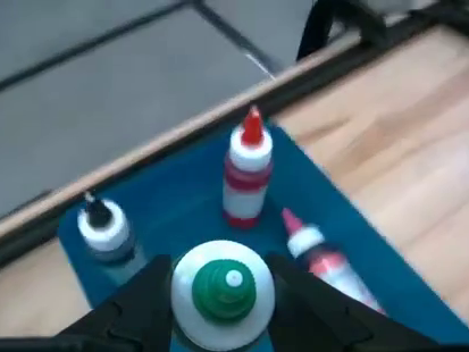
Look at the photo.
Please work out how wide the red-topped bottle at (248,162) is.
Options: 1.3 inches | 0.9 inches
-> 1.3 inches
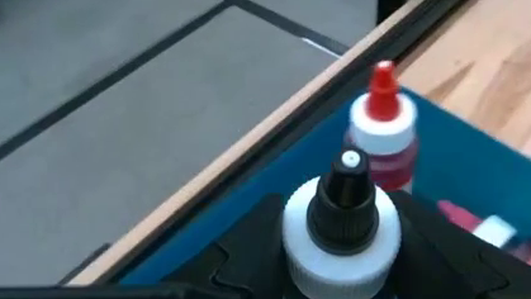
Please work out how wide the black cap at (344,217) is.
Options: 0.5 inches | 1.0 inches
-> 0.5 inches
